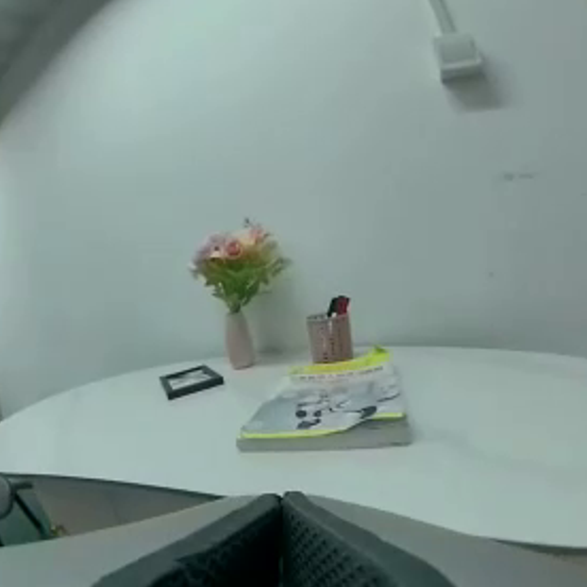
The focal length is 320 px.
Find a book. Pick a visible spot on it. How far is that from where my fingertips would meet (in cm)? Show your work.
Where the fingertips would meet: at (258, 489), depth ≈ 10.7 cm
Book: at (332, 405), depth ≈ 40.2 cm
Ahead = object depth - fingertip depth = 40.2 - 10.7 = 29.5 cm
Right of the fingertips ≈ 7.6 cm
Down from the fingertips ≈ 3.2 cm
Total distance = sqrt(ahead^2 + right^2 + down^2) = sqrt(29.5^2 + 7.6^2 + 3.2^2) = 30.6 cm
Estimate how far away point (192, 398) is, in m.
0.578
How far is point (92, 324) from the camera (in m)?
1.180
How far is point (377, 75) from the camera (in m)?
0.587
